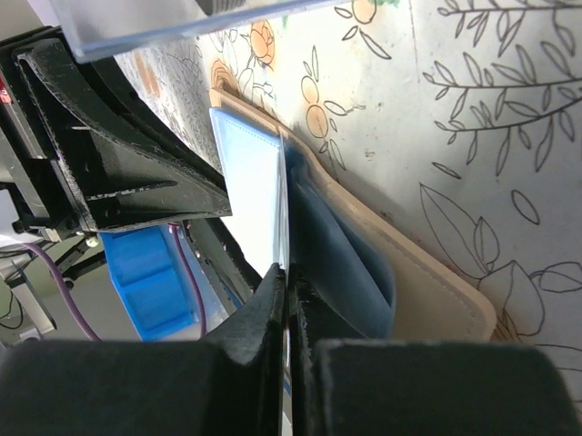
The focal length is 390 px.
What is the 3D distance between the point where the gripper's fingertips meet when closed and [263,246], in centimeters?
5.7

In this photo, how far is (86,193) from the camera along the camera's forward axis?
0.688 feet

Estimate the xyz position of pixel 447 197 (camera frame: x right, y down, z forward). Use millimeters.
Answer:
(36, -5, 90)

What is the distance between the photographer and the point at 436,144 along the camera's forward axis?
0.287ft

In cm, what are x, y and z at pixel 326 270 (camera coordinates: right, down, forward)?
(1.3, 1.9, 14.5)

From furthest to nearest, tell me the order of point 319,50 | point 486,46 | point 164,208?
point 164,208, point 319,50, point 486,46

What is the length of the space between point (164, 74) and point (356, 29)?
0.233 metres

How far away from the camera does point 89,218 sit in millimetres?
218

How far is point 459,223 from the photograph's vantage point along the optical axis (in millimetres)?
90

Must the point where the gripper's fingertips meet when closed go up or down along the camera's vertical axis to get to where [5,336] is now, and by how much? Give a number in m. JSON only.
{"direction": "down", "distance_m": 0.227}

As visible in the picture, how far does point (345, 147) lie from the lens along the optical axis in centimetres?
11.9

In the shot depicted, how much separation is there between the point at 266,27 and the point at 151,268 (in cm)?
68.7

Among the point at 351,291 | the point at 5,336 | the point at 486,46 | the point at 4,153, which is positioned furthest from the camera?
the point at 5,336

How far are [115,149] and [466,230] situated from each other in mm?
181

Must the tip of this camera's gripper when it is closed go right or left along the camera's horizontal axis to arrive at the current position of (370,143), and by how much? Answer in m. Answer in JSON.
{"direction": "right", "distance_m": 0.023}

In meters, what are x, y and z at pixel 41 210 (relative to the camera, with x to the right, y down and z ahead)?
(-0.132, -0.004, 0.206)

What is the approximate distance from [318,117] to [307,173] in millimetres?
24

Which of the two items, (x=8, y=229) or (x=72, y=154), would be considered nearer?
(x=72, y=154)

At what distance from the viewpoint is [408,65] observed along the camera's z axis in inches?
3.40

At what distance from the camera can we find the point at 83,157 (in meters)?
0.205

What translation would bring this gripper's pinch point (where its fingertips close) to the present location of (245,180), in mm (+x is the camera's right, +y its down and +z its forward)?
(-20, -38, 36)

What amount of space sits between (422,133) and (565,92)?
32mm

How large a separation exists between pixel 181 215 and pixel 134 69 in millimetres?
246

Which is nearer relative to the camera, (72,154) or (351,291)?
(351,291)

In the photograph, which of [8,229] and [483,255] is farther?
[8,229]

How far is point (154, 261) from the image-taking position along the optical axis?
0.763 metres

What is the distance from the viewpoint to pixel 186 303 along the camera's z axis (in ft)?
2.650
